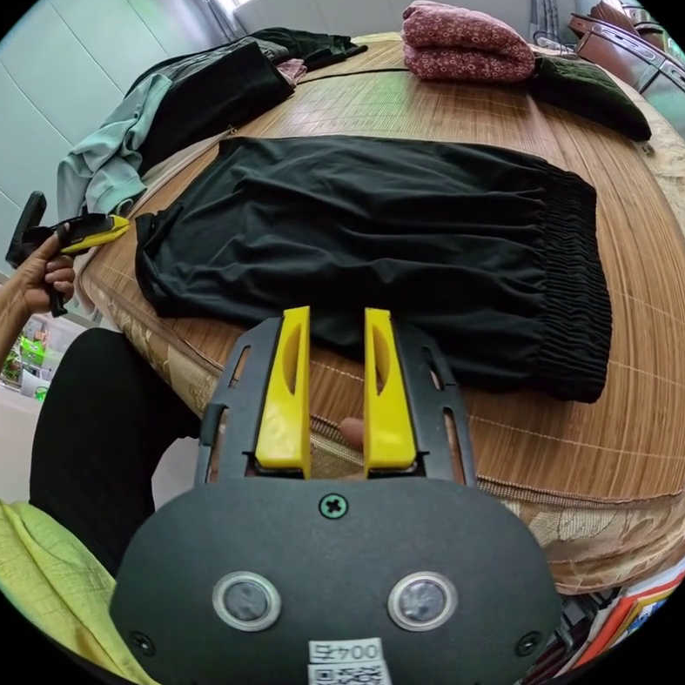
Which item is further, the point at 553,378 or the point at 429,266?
the point at 429,266

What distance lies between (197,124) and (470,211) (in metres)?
0.749

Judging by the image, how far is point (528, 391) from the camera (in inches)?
5.96

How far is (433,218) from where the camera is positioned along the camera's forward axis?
188 mm

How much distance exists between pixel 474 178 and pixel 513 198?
0.054 meters

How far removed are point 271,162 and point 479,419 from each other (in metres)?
0.451

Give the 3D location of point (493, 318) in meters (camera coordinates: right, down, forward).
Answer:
(0.103, -0.015, 0.145)

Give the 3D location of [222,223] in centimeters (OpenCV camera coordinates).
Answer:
(-17.6, -17.1, 29.9)

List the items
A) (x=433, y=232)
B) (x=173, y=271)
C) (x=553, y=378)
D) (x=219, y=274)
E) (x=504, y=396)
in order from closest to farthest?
(x=553, y=378)
(x=504, y=396)
(x=433, y=232)
(x=219, y=274)
(x=173, y=271)

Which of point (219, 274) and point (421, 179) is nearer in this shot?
point (421, 179)

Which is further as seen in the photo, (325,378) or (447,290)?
(325,378)

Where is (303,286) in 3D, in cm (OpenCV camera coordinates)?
(-3.5, -4.9, 20.8)

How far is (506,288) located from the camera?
0.463 ft

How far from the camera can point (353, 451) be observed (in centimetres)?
17.4

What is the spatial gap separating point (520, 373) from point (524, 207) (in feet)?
0.473

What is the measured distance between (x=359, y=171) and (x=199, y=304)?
24.0cm

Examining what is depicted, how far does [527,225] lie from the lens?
0.153 meters

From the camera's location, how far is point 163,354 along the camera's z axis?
26.5 cm

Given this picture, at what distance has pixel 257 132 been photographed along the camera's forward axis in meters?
0.409

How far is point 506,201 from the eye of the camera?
0.160 m

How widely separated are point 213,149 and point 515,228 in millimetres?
701

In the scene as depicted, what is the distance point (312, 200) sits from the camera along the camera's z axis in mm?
238

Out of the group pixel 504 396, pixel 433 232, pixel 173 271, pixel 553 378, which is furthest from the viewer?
pixel 173 271
